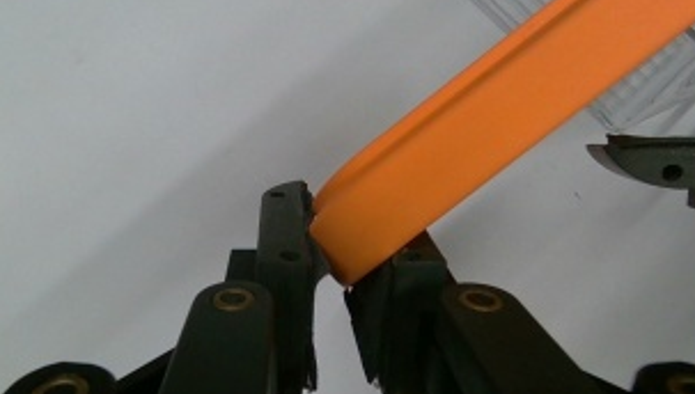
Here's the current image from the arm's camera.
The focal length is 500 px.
### what depth is point column 88, row 266 at
[inches] Digits only.
9.2

### Check whether the distance from the camera to point column 134, row 72 is below 20 in. (Y/N)
Y

### What's the camera's distance to point column 333, row 241 in inches? Digits only.
3.7

### Depth to point column 131, row 51, please. [inches] Digits only.
10.3

### Which would the camera see as farther away: point column 354, row 150 or point column 524, row 99?
point column 354, row 150

